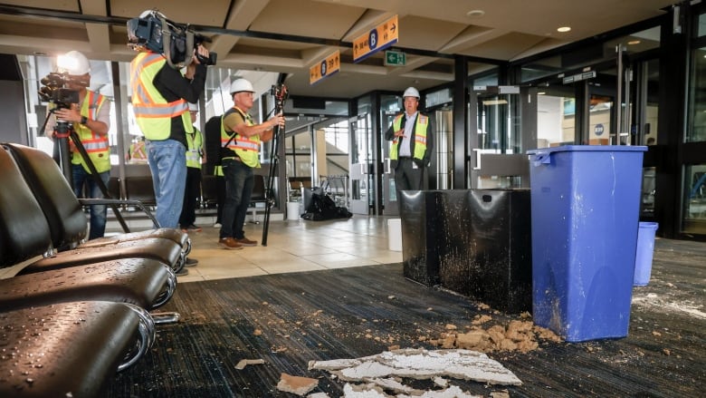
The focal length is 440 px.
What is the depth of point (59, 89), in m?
2.602
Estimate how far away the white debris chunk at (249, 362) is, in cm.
142.7
